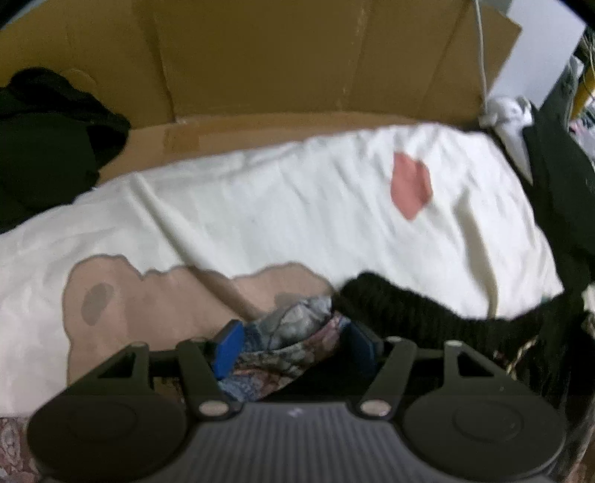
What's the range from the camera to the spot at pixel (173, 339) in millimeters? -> about 152mm
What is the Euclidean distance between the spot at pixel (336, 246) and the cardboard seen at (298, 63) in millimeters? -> about 234mm
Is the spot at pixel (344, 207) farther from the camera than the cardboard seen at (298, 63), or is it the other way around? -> the cardboard seen at (298, 63)
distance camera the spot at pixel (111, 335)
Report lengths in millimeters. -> about 145mm
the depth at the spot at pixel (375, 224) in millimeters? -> about 206mm
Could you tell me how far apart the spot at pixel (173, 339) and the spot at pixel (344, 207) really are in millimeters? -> about 153mm
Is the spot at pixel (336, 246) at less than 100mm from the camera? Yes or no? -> no
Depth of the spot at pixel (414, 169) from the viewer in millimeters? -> about 235mm
